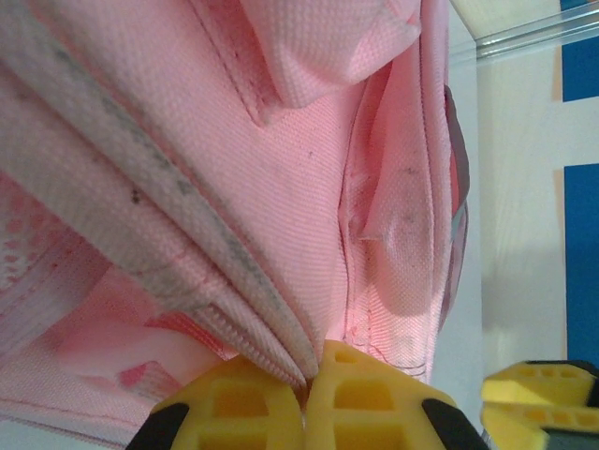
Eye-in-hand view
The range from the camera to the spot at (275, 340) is 7.0cm.
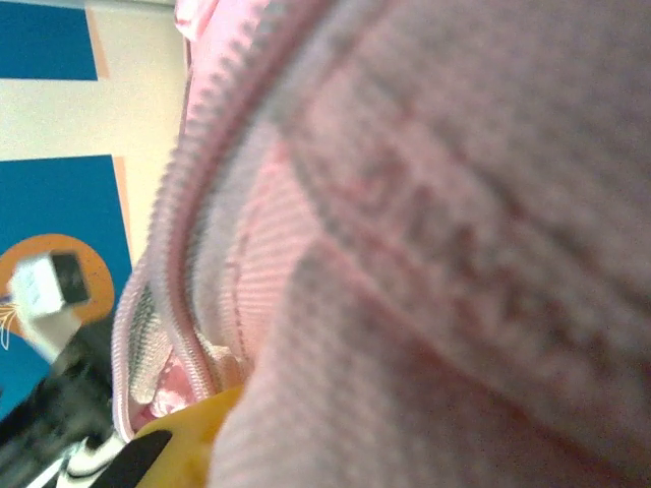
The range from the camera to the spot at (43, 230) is 56.7cm.
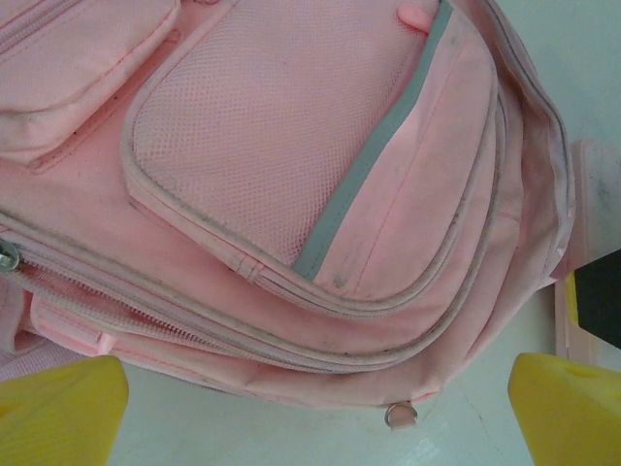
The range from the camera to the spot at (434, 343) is 17.2cm.
